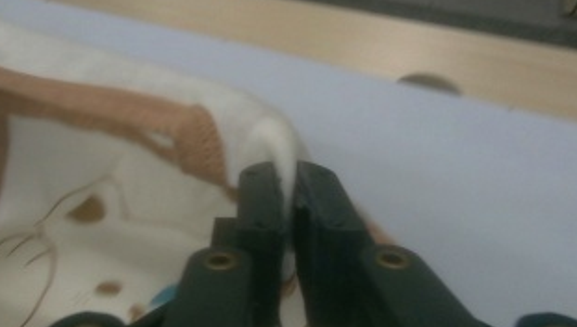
How far from the camera would you say point (x=251, y=36) is? -> approximately 349 mm
Measure the straight-line distance from point (x=462, y=244) to point (x=559, y=34). -> approximately 1450 mm
Please compute the straight-line distance between point (x=251, y=36) and point (x=512, y=129). -> approximately 212 mm
